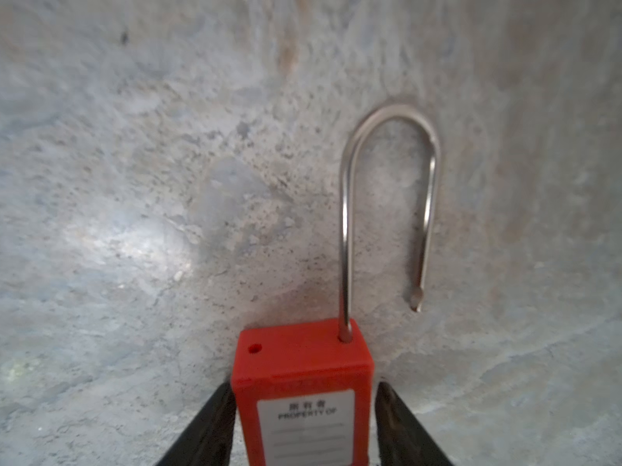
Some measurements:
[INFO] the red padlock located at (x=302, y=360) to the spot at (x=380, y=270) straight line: 3.5 cm
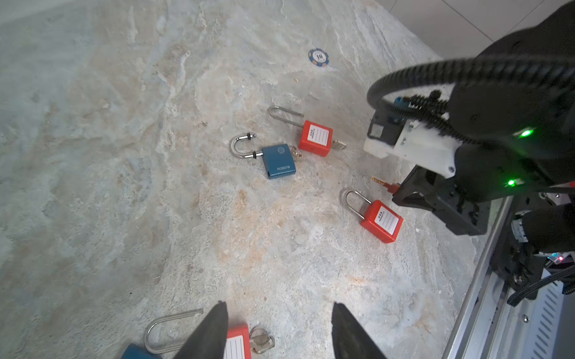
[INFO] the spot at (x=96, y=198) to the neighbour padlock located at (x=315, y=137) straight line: 29.1 cm
